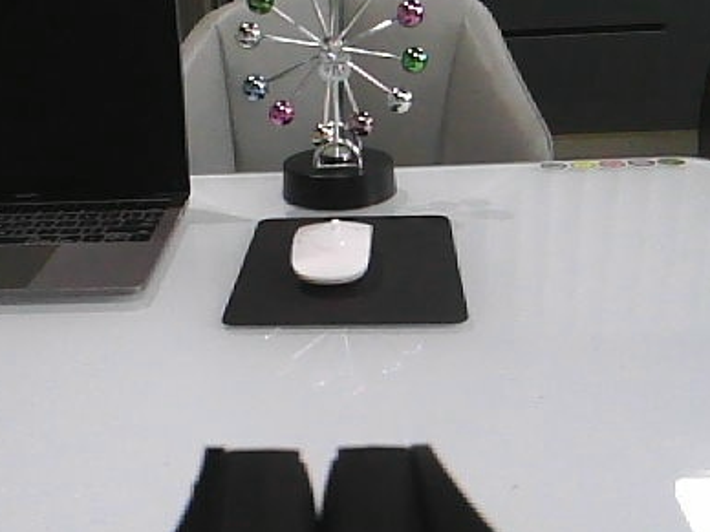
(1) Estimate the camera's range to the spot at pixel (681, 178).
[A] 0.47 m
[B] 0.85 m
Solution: [B] 0.85 m
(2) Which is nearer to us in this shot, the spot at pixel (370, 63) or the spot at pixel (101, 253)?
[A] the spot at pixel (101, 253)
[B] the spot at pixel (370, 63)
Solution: [A] the spot at pixel (101, 253)
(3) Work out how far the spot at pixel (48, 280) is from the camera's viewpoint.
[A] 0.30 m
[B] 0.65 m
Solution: [B] 0.65 m
